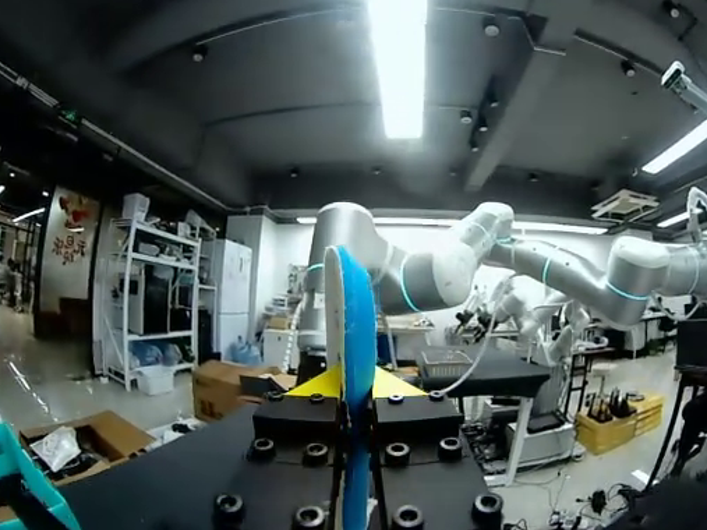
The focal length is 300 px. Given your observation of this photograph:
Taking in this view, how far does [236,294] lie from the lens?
4438 mm

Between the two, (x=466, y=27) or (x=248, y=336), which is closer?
(x=466, y=27)

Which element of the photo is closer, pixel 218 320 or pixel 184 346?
pixel 184 346

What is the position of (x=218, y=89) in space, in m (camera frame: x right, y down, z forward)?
(-1.630, -2.084, 2.807)

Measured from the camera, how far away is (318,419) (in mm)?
74

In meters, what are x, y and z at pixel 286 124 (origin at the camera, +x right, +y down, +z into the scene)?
(-0.917, -1.902, 3.620)

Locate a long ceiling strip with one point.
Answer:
[398, 17]

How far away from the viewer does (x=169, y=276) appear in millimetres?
3233

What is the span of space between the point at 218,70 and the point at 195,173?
5.349ft

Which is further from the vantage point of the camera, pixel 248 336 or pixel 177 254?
pixel 248 336

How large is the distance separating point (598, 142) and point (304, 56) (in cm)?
414.8

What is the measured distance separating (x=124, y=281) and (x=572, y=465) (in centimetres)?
409.1

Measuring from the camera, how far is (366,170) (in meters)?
4.876

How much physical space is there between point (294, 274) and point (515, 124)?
4350mm

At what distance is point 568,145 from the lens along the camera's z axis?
3.247 m

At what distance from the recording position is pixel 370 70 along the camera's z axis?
256.5 centimetres

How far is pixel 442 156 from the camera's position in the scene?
13.689ft

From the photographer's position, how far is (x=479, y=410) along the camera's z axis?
85.53 inches
